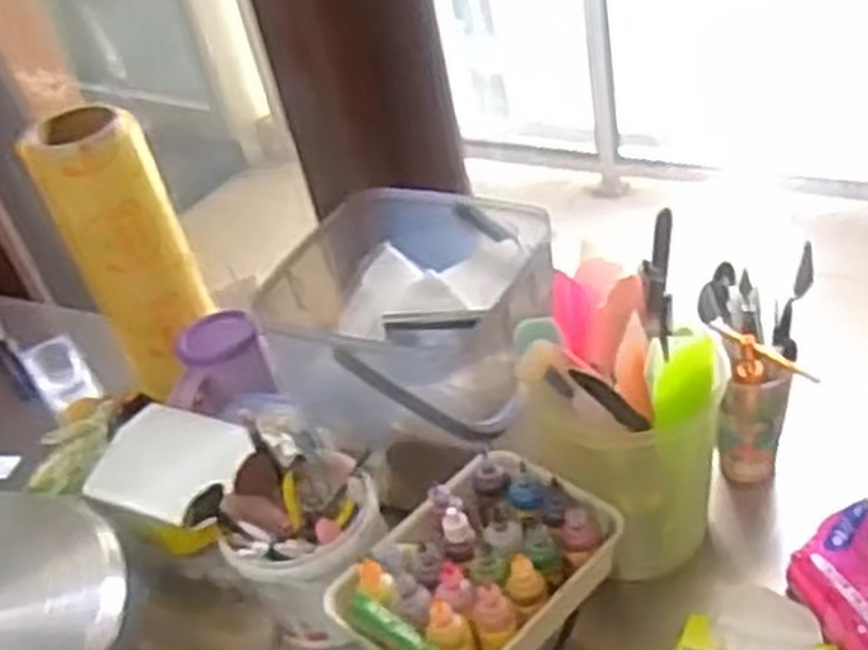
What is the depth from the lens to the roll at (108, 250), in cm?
107.0
